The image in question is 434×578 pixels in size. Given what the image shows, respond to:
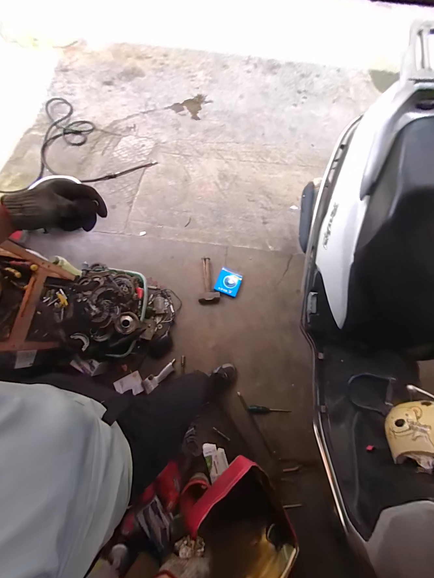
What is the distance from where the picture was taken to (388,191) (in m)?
0.720

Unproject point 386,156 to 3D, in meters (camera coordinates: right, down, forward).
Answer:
(0.547, -0.429, 0.768)

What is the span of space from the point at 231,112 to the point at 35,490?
2653 mm

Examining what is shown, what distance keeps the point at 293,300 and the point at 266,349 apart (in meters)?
0.337

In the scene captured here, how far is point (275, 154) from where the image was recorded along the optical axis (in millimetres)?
1965

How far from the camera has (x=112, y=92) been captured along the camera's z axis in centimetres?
208.0

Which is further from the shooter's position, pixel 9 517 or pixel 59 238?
pixel 59 238

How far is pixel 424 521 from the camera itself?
1.686ft

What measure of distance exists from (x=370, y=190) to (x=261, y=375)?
1.021m

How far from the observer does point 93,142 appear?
6.235 feet

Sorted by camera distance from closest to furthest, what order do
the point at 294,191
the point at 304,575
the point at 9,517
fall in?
the point at 9,517, the point at 304,575, the point at 294,191

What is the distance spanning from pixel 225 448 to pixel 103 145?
7.892 ft

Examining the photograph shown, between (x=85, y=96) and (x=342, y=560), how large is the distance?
11.641 feet

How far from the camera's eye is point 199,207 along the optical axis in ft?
5.385

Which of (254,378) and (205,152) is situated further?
(205,152)

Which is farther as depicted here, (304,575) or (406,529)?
(304,575)

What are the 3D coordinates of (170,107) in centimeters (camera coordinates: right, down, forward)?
(-41.2, -162.8, 211.9)

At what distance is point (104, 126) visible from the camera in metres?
2.071

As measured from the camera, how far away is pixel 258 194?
172.3 cm

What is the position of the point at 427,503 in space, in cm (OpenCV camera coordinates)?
(44.1, 45.1, 49.8)

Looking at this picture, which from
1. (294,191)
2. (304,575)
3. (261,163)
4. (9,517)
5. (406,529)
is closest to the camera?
(9,517)

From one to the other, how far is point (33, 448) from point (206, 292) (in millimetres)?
1172

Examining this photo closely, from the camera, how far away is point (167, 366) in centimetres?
131.6
